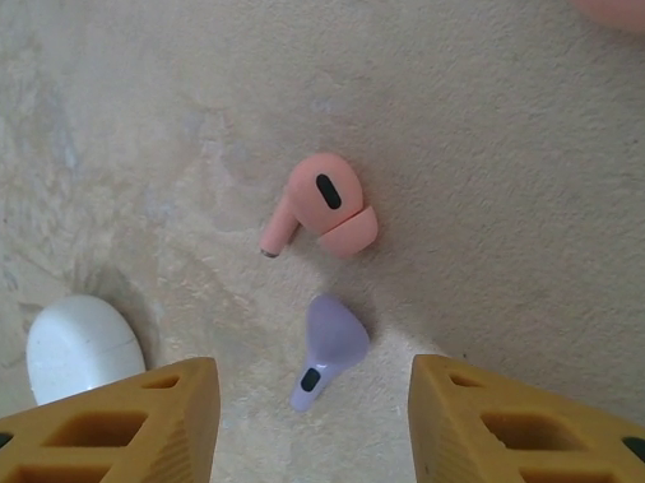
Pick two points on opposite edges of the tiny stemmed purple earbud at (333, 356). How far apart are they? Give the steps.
Actual size: about 1.2 cm
Edge pixels: (305, 351), (359, 361)
Size in pixels = sqrt((359 - 305)^2 + (361 - 351)^2) = 55 px
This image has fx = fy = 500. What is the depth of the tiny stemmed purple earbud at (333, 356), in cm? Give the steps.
Depth = focal length * actual size / size in pixels = 500 * 1.2 / 55 = 10.9 cm
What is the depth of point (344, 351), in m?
0.106
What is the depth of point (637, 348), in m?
0.083
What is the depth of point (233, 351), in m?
0.139
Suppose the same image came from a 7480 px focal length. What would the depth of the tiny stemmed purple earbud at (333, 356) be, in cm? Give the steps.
Depth = focal length * actual size / size in pixels = 7480 * 1.2 / 55 = 163.2 cm
